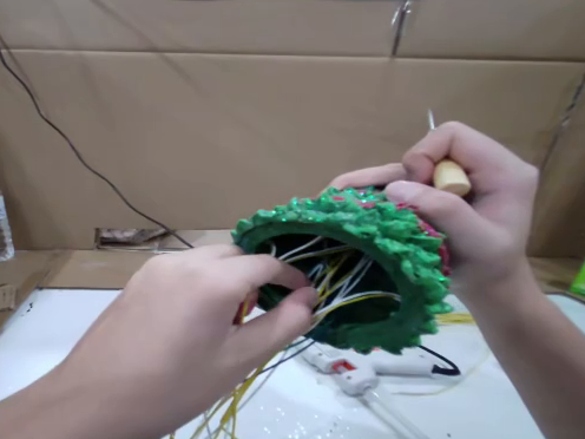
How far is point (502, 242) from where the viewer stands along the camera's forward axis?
0.19m

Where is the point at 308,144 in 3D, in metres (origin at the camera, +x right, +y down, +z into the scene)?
(0.018, -0.163, 0.665)

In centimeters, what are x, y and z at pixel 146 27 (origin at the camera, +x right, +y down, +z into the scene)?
(-21.7, -37.5, 54.3)

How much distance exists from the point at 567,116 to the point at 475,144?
2.298 feet

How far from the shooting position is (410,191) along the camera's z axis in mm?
189

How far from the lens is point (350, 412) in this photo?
0.34 metres

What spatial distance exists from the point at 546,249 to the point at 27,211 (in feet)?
3.27

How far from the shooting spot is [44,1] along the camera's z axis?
495 millimetres

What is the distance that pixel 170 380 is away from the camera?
10.8 centimetres

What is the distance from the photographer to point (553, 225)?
861 millimetres

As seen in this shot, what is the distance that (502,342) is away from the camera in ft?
0.78

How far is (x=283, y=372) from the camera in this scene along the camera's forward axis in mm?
379

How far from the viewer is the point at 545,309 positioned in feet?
0.74

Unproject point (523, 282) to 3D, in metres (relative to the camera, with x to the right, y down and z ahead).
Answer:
(0.110, 0.043, 0.222)
